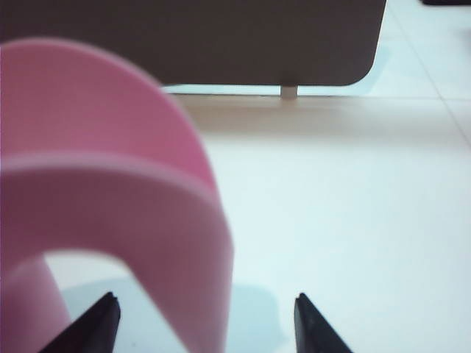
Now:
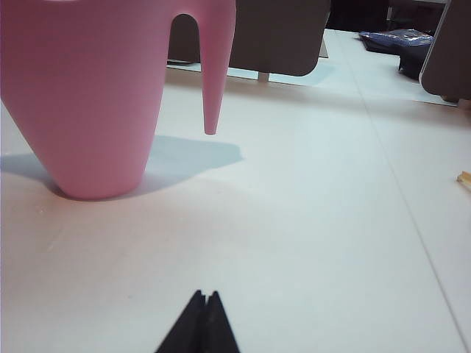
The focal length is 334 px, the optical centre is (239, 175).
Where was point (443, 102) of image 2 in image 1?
out of view
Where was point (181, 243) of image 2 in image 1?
out of view
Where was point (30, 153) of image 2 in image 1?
out of view
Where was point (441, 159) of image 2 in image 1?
out of view
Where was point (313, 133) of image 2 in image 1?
[393, 220]
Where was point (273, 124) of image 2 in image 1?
[321, 206]
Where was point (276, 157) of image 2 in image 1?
[342, 309]
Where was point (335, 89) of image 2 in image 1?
[402, 96]
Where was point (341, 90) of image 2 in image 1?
[411, 97]
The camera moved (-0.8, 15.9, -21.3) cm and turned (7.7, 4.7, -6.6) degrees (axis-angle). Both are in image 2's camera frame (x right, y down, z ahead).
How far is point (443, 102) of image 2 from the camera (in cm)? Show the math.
Match in image 1: out of view, so can't triangulate
Depth by eye: about 69.3 cm
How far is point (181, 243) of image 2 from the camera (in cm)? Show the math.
Match in image 1: out of view, so can't triangulate
Depth by eye: about 29.9 cm
